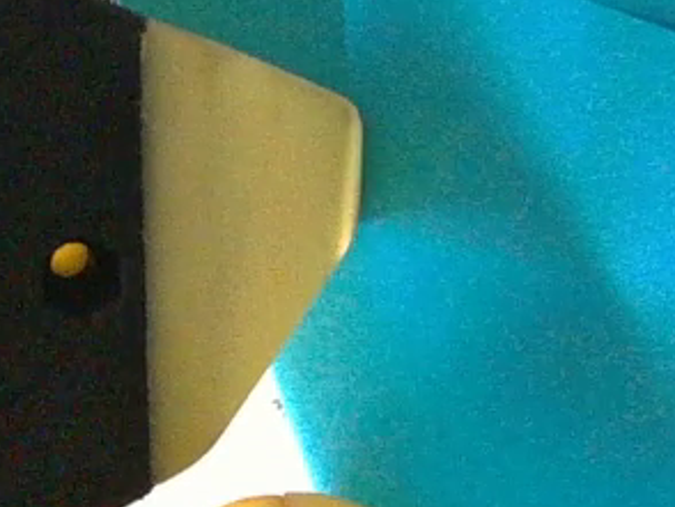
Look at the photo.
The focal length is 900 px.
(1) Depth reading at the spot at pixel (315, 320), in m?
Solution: 0.105 m
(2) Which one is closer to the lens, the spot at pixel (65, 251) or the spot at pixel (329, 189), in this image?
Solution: the spot at pixel (65, 251)
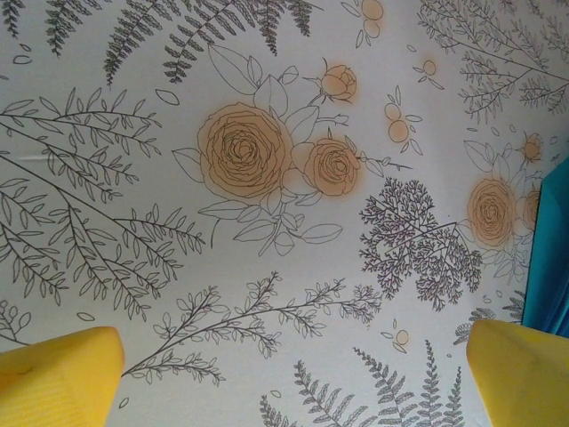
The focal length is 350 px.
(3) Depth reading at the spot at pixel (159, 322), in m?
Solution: 0.128 m
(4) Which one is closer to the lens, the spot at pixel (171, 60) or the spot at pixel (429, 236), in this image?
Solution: the spot at pixel (171, 60)
